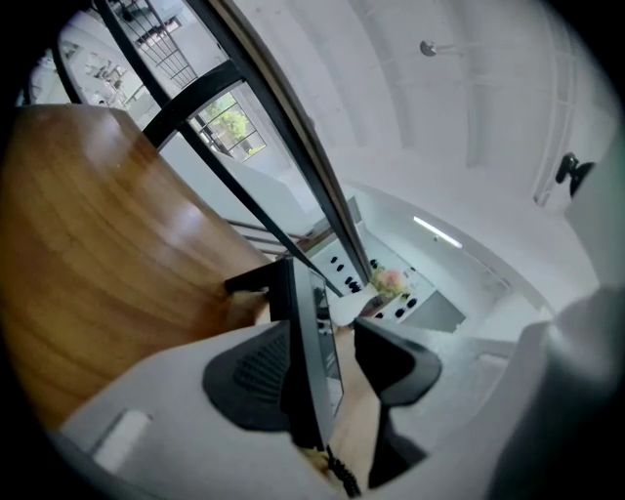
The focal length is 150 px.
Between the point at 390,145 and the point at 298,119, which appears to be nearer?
the point at 298,119

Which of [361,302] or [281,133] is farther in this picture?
[361,302]

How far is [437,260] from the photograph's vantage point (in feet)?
10.353

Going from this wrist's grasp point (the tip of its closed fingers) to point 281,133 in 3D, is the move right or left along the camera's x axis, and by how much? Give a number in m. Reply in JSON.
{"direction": "left", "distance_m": 0.098}

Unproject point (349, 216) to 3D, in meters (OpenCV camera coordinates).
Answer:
(0.122, -0.125, 0.544)

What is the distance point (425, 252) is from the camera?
337.4 centimetres

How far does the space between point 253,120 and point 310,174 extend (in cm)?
573.3

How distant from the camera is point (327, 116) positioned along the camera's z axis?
356.7cm

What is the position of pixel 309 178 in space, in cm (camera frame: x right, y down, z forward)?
(-2.4, -21.1, 41.2)

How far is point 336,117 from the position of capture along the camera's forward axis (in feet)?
11.314

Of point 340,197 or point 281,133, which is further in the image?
point 340,197

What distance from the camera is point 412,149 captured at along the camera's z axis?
2.602 meters

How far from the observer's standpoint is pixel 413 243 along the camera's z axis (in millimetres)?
3598

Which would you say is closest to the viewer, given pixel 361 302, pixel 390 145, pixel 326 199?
pixel 326 199

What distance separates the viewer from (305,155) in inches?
14.16

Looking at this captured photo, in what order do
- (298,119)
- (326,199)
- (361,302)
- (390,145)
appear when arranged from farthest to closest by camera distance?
1. (390,145)
2. (361,302)
3. (326,199)
4. (298,119)

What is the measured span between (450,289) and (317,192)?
13.868ft

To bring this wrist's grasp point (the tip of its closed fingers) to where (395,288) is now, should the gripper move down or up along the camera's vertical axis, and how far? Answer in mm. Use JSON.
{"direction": "down", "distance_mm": 95}

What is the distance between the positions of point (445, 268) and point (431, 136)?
3.085 meters

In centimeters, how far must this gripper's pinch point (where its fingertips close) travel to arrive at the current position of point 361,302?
53.1

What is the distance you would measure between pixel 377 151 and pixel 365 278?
3.627 metres

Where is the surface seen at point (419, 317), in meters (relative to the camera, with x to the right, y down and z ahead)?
(2.587, 1.739, 3.094)

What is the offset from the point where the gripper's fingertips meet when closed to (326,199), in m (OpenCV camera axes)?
(0.024, -0.216, 0.358)

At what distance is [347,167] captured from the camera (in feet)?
10.949

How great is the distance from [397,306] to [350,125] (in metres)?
5.194

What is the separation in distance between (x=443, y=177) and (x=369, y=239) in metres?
2.780

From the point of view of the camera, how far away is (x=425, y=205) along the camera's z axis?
1.814 meters
